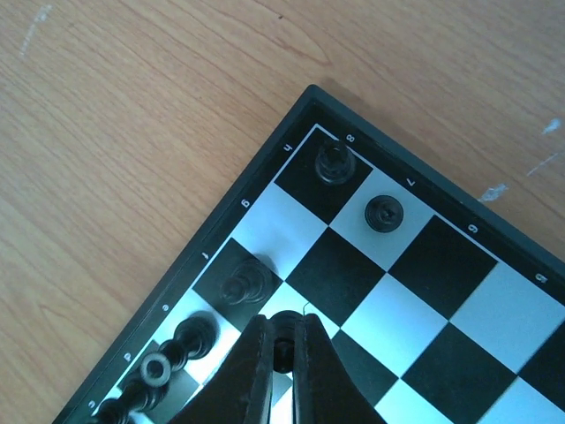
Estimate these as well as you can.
required jaw opening for the black pawn at [383, 211] = 1.5 centimeters
depth of the black pawn at [383, 211] = 13.8 centimeters
depth at the board = 14.2 centimeters
